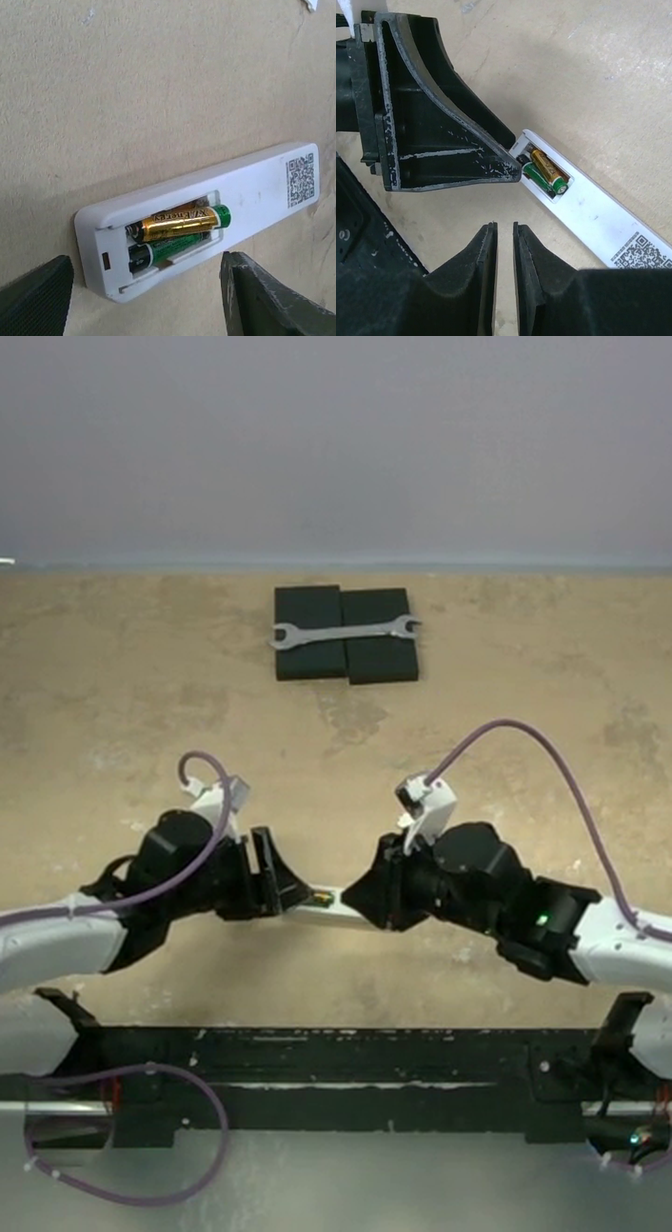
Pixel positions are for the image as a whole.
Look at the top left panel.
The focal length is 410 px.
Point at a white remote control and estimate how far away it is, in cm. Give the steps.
Pixel: (259, 184)
Endpoints: (188, 173), (214, 255)
Span in pixels = √((214 - 188)² + (255 - 173)²) = 86 px
Actual span ≈ 3.8 cm
Depth = focal length × actual span / span in pixels = 410 × 3.8 / 86 = 18.1 cm
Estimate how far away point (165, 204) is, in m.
0.16
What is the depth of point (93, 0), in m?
0.15
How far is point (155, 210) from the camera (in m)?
0.16
